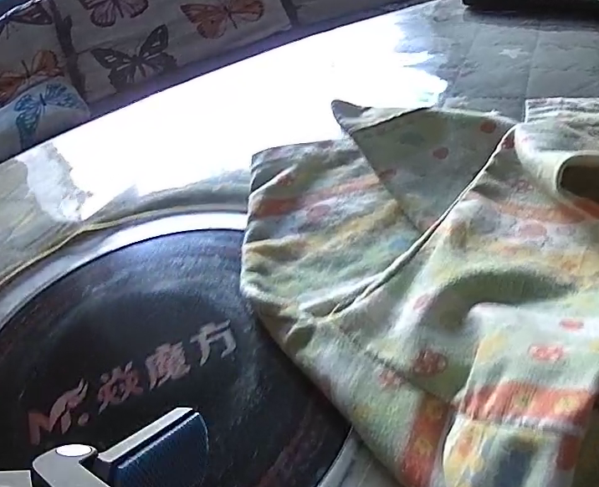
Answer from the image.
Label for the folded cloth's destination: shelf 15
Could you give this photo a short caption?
Patterned cloth on a sunlit table
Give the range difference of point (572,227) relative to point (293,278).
roughly -6.7 cm
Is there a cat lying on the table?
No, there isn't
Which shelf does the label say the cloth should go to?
Shelf 15
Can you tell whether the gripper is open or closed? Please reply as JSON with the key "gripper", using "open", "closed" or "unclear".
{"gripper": "unclear"}
